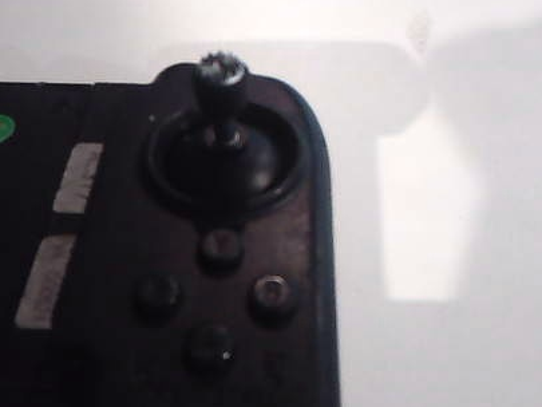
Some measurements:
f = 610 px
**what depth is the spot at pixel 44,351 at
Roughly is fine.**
about 10 cm

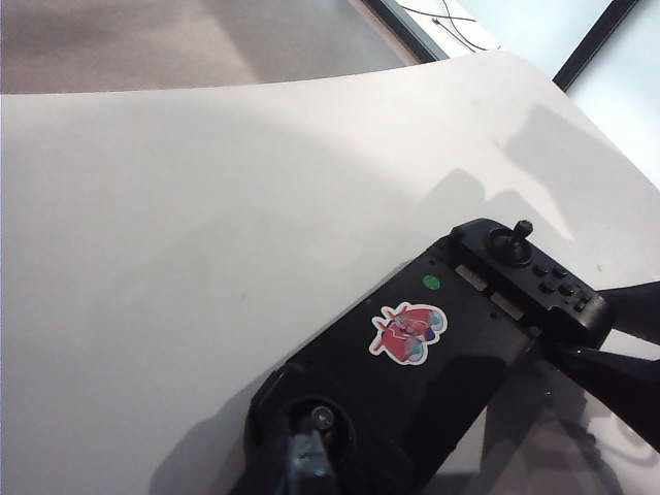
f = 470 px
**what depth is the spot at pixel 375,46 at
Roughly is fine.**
about 180 cm

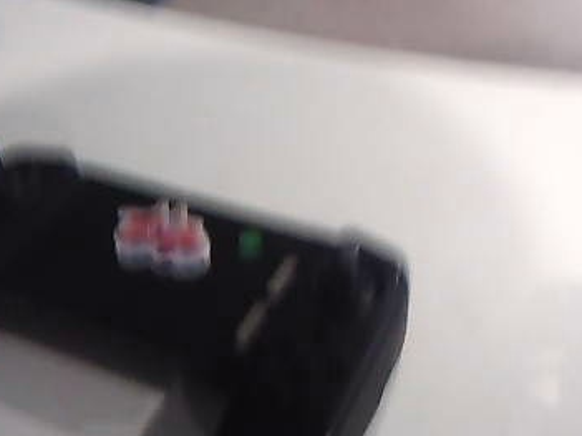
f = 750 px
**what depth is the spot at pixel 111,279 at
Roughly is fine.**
about 31 cm

